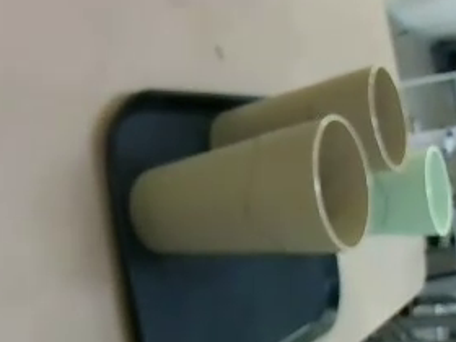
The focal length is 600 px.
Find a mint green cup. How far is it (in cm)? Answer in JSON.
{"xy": [412, 197], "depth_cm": 52.9}
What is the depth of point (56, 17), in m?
0.386
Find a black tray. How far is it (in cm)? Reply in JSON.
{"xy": [217, 320], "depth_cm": 50.7}
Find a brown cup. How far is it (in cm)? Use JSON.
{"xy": [289, 189], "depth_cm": 34.1}
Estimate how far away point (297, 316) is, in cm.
62.1
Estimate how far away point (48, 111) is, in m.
0.378
